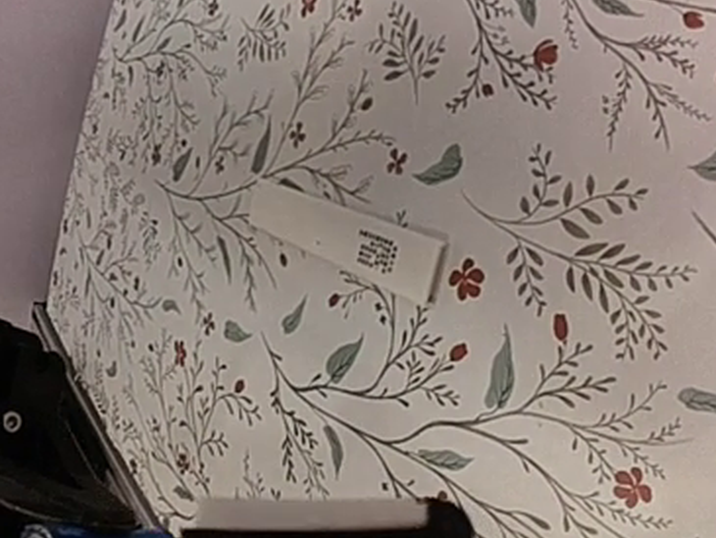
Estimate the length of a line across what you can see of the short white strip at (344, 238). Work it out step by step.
True span ≈ 3.0 cm
Edges: (335, 266), (354, 208)
Span in the image = √((354 − 335)² + (266 − 208)²) = 61 px
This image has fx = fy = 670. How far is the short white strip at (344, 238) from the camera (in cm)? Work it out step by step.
Depth = focal length × true span / span in the image = 670 × 3.0 / 61 = 33.0 cm
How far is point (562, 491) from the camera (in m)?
0.21
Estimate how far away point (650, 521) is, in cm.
18.0
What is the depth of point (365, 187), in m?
0.32
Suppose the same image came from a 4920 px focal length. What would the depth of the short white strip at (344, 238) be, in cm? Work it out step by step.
Depth = focal length × true span / span in the image = 4920 × 3.0 / 61 = 242.0 cm
